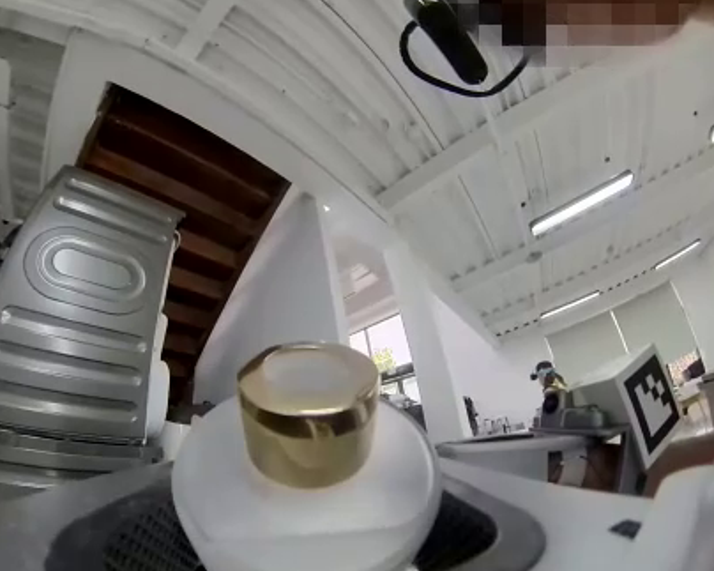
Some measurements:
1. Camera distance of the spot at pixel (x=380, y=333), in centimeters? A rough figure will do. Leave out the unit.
555
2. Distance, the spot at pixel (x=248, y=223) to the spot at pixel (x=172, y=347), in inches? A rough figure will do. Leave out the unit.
47
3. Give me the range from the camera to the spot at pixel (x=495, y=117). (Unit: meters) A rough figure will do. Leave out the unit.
1.82
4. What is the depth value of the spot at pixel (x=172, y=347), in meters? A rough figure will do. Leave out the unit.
1.80
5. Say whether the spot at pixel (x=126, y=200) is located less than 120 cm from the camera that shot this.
yes
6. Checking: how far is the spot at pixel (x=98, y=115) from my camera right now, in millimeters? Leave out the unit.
910
